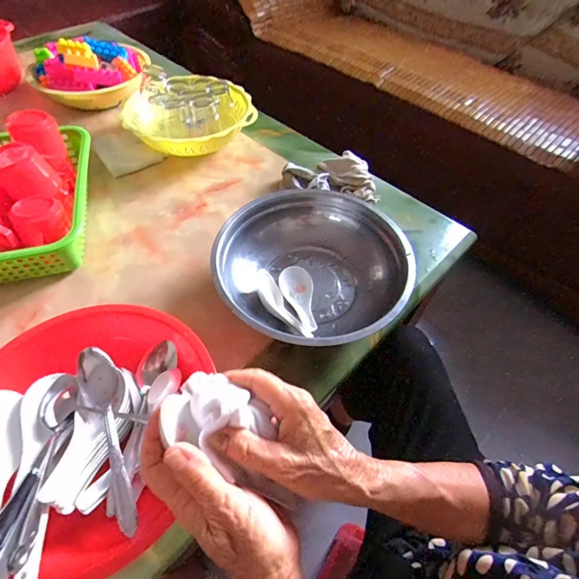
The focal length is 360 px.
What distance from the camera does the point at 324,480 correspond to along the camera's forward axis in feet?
0.805

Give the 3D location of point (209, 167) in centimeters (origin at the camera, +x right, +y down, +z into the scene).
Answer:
(-15.1, -23.0, 68.0)

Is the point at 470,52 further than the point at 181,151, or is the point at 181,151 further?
the point at 470,52

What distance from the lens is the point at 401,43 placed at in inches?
42.19

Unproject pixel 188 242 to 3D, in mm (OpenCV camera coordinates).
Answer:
(-160, -75, 572)

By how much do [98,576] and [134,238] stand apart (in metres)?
0.438

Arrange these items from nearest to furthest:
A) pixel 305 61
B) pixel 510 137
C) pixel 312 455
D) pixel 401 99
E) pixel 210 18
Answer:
pixel 312 455
pixel 510 137
pixel 401 99
pixel 305 61
pixel 210 18

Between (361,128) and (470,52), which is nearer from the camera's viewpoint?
(361,128)

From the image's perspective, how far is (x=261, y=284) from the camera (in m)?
0.494

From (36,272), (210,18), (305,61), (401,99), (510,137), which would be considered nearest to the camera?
(36,272)

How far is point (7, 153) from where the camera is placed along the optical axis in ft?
1.617

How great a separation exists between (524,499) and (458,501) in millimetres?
57

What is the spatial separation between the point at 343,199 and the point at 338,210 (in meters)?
0.019

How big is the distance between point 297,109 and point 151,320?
1.232 m

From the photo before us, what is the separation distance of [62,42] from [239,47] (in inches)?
30.29

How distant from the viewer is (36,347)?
40.2 cm

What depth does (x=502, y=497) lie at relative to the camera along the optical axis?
294 mm

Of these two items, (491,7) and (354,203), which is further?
(491,7)

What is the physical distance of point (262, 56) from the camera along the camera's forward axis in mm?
1291

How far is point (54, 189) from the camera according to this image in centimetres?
53.8

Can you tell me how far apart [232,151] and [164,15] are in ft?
3.670

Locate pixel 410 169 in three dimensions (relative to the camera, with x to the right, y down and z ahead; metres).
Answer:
(0.420, -0.416, 1.244)

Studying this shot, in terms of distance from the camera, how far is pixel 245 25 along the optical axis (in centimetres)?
125.1
